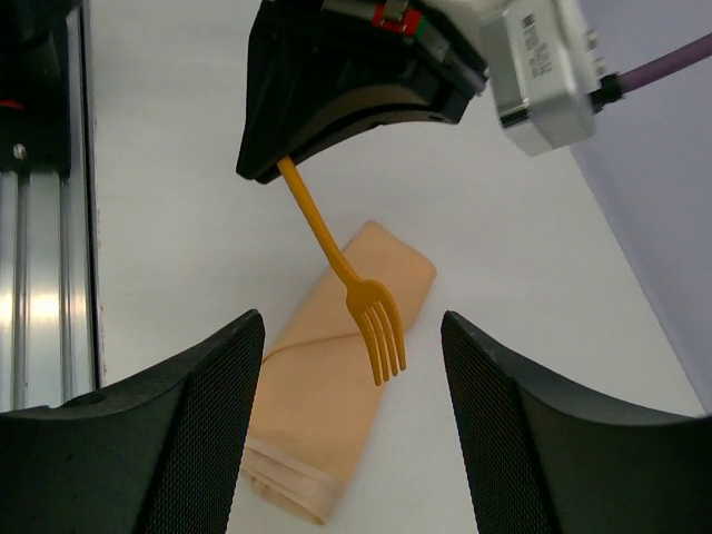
| lens-to-fork at column 358, row 286 distance | 20cm. |
| nearer to lens (the point at column 560, row 231 / the narrow peach-orange case at column 329, row 374) | The narrow peach-orange case at column 329, row 374. |
| the point at column 634, row 159 minus the point at column 500, row 436 depth | 59cm. |
| the point at column 669, row 217 depth from viewpoint | 64cm. |
